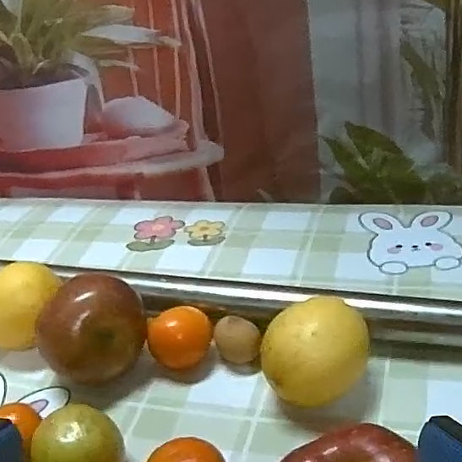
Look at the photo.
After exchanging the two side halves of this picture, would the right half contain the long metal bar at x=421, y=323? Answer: no
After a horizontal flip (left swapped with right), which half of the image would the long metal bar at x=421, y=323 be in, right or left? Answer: left
